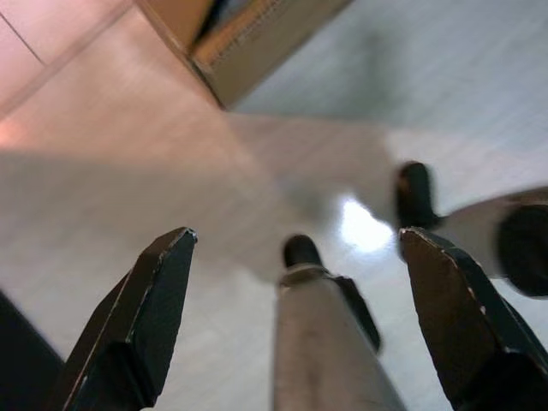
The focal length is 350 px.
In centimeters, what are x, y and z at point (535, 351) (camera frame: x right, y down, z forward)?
(4.8, 2.7, 6.4)

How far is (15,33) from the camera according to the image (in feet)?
2.012

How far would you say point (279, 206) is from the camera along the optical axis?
623 mm

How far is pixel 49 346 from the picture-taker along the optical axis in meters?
0.623

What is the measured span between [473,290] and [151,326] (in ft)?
0.230

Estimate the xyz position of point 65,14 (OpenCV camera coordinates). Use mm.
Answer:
(-376, -341, 610)

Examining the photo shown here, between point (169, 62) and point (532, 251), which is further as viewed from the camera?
point (169, 62)

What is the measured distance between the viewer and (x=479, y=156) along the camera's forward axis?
2.067ft

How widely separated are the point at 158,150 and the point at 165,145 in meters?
0.016

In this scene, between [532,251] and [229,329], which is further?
[229,329]

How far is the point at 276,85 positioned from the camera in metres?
0.612

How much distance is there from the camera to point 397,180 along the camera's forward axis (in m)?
0.619

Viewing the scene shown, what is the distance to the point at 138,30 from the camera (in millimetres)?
611

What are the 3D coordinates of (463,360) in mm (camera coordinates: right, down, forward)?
(41, 34, 76)

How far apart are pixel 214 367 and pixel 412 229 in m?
0.635

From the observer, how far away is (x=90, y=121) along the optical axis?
631mm

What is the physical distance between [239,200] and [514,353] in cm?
57.1

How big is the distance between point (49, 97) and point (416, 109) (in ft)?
2.179

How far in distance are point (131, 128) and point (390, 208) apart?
0.491m

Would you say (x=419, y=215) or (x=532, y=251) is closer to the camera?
(x=532, y=251)

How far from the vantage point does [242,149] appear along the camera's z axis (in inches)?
24.56
